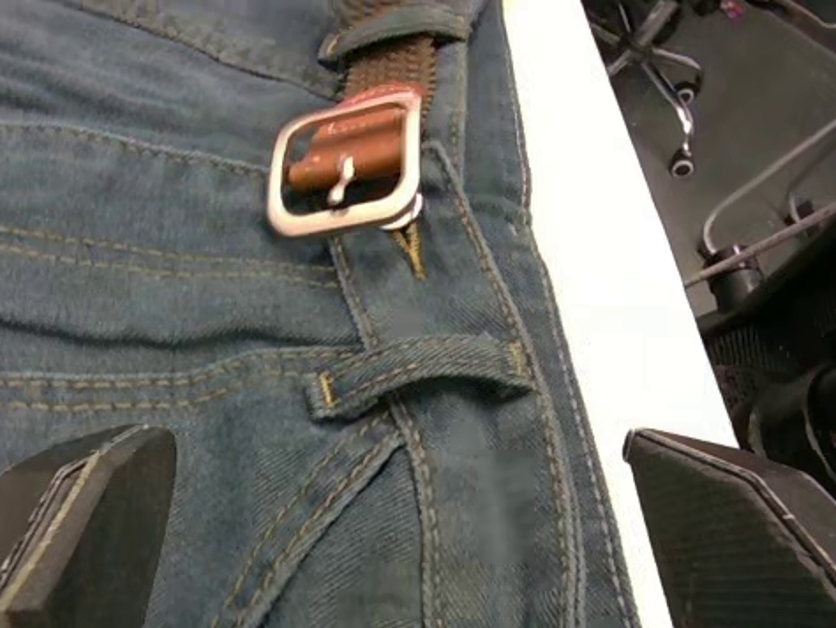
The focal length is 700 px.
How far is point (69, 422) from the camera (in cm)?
15.8
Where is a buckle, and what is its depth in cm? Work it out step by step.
Pixel: (367, 138)
Edges: (273, 160), (419, 158)
Size in pixels = sqrt((419 - 273)^2 + (160 - 158)^2) = 146 px
Real size: about 4.2 cm
Depth = focal length * real size / size in pixels = 700 * 4.2 / 146 = 20.1 cm
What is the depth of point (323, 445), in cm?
15.7
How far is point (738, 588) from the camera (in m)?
0.076
